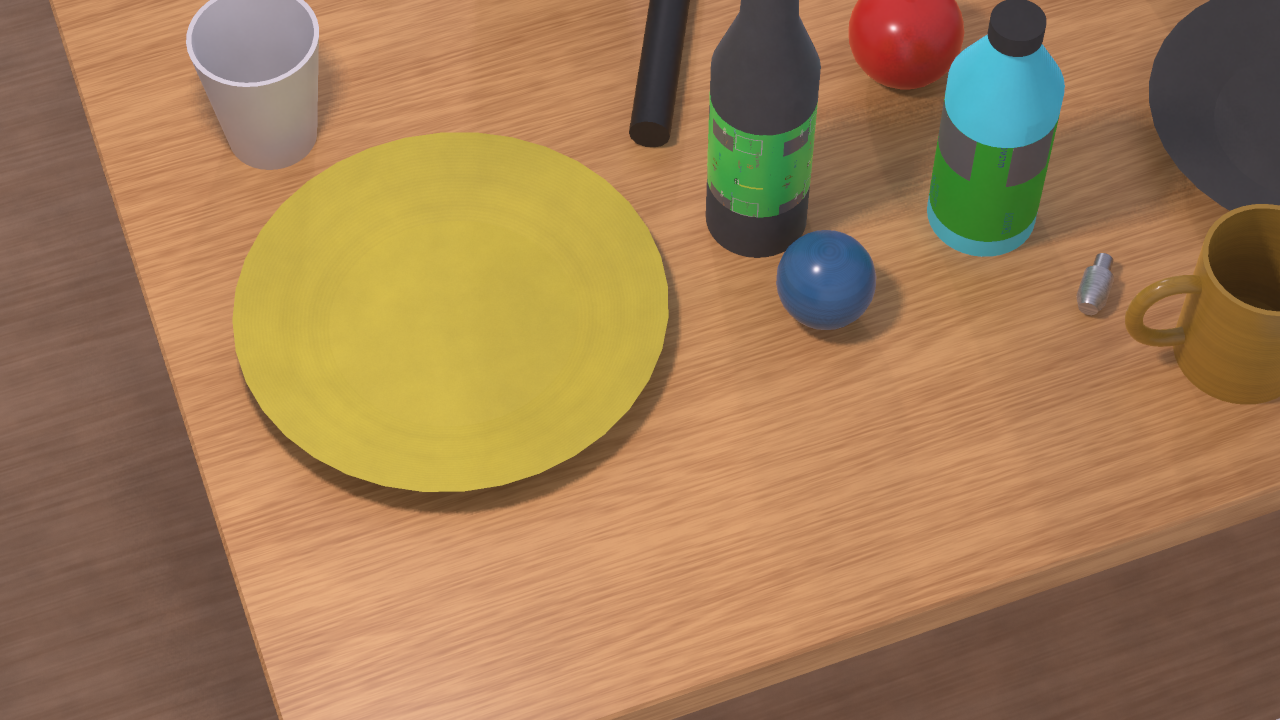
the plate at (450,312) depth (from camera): 1.41 metres.
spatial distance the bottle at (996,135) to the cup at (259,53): 0.44 metres.
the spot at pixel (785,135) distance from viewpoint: 1.34 metres.
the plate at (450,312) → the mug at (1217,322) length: 0.43 metres.
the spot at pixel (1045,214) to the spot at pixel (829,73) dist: 0.16 metres.
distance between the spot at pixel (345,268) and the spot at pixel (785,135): 0.27 metres.
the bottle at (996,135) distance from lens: 1.34 metres.
